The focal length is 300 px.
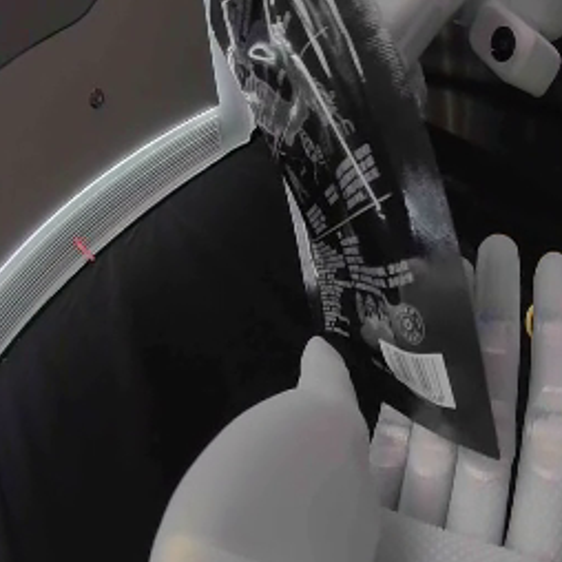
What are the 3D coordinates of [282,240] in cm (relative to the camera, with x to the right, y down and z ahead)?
(0.2, -11.8, 109.0)

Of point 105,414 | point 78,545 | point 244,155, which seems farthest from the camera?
point 244,155

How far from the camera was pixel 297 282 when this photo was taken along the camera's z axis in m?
0.951

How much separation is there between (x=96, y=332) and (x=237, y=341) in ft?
1.896

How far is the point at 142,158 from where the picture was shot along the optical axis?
1.336m

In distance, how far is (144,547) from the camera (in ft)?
1.783

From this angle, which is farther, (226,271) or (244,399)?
(226,271)

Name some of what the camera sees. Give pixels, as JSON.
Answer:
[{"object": "packet", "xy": [341, 167]}]

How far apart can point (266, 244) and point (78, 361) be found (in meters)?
0.753

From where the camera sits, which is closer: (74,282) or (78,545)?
(78,545)

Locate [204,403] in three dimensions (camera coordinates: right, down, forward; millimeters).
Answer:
(-207, 250, 754)

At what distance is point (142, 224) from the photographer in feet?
4.496

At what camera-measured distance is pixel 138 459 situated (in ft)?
2.255

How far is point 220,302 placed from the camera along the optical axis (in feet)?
3.172

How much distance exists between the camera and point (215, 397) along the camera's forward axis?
2.496ft

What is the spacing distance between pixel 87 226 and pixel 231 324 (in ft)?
2.820

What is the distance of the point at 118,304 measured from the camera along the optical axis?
42.09 inches

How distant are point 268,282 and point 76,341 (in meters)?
0.751
